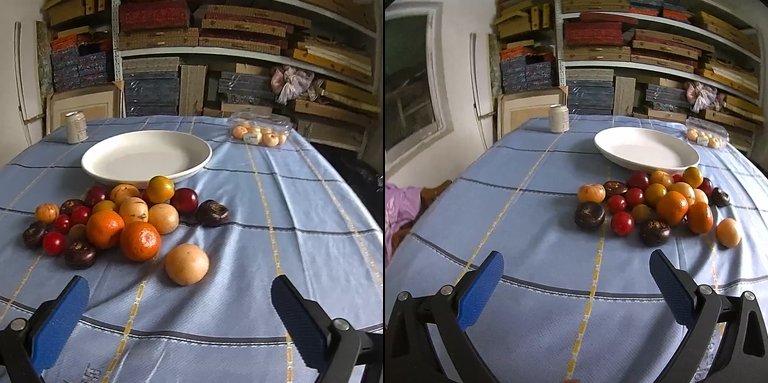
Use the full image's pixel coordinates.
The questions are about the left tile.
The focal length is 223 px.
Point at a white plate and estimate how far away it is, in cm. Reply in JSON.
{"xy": [146, 155], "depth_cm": 46.5}
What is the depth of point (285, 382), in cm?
13.6
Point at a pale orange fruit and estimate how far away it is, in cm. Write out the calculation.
Location: (186, 264)
Opposite edges: (167, 274), (206, 254)
Size in the image = √((206 - 167)² + (274 - 254)²) = 44 px
Real size ≈ 4.6 cm
Distance from the camera = focal length × real size / size in the image = 223 × 4.6 / 44 = 23.3 cm
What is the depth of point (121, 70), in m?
1.263
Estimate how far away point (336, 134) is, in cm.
119.1
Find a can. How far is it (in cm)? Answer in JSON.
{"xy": [75, 126], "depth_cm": 54.0}
